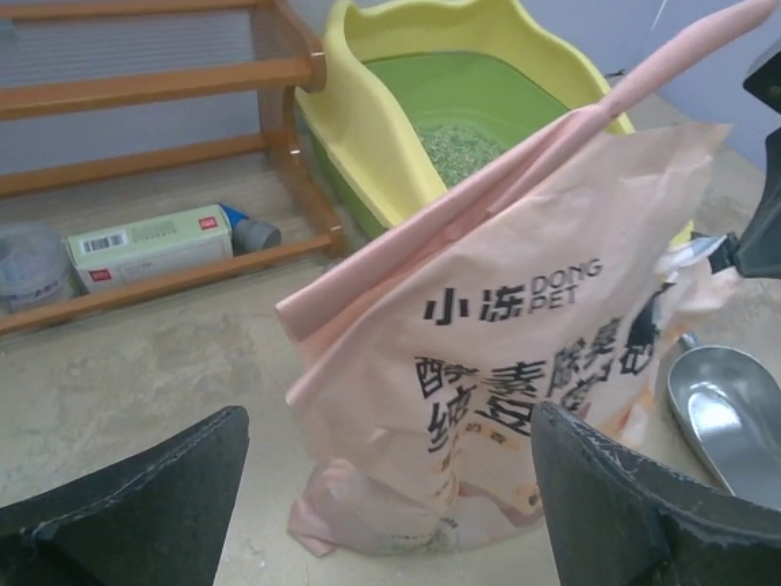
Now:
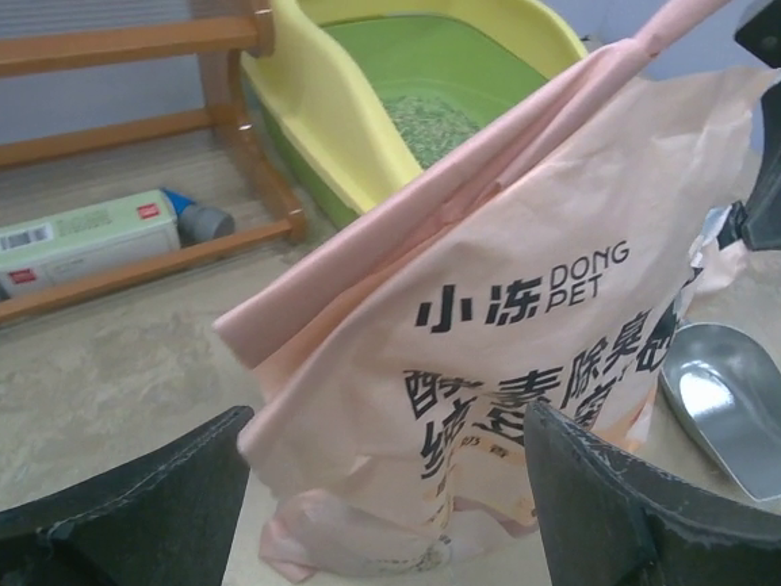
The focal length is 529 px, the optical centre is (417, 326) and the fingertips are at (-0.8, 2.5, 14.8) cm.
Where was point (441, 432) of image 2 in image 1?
[446, 412]
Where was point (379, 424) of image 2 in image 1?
[394, 401]
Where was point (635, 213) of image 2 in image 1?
[606, 236]
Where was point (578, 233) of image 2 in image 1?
[554, 251]
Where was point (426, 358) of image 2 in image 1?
[432, 346]
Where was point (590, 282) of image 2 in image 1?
[567, 290]
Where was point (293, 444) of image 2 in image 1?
[323, 409]
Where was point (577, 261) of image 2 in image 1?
[554, 273]
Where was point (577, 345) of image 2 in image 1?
[557, 343]
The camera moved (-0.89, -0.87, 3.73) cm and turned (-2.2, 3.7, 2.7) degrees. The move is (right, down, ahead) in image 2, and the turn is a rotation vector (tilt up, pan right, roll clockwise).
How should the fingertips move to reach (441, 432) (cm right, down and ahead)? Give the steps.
Same point in image 1: (446, 412)
Lens distortion: small
Corrected for the turn = (446, 412) rotated by (2.2, -3.7, -2.7) degrees = (415, 390)
Shift in y = 390 - 432 = -42 px
Pixels from centre = 390 - 326 = 64 px
Depth = (focal length * move down - pixels from centre * move ahead) / shift = (529 * (-0.87) - 64 * 3.73) / (-42) = (-460.23 - 238.72) / (-42) = -698.95 / (-42) = 16.6 cm
Right of the camera = (x - centre x) * depth / focal length = (441 - 417) * 16.6 / 529 = 0.8 cm
Down from the camera = (y - centre y) * depth / focal length = (432 - 326) * 16.6 / 529 = 3.3 cm
From the fingertips = (right, down, depth) - fingertips = (0.8, 3.3, 16.6) - (-0.8, 2.5, 14.8) = (1.6, 0.8, 1.8) cm
Between the fingers? no
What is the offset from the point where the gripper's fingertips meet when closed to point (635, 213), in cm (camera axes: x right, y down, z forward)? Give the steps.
Same point in image 1: (606, 236)
Lens distortion: small
Corrected for the turn = (606, 236) rotated by (2.2, -3.7, -2.7) degrees = (565, 209)
Shift in x = 565 - 635 = -70 px
Pixels from centre = 565 - 417 = 148 px
Depth = (focal length * move right - pixels from centre * move ahead) / shift = (529 * (-0.89) - 148 * 3.73) / (-70) = (-470.81 - 552.04) / (-70) = -1022.85 / (-70) = 14.6 cm
Right of the camera = (x - centre x) * depth / focal length = (635 - 417) * 14.6 / 529 = 6.0 cm
Down from the camera = (y - centre y) * depth / focal length = (213 - 326) * 14.6 / 529 = -3.1 cm
From the fingertips = (right, down, depth) - fingertips = (6.0, -3.1, 14.6) - (-0.8, 2.5, 14.8) = (6.8, -5.6, -0.2) cm
Between the fingers? no
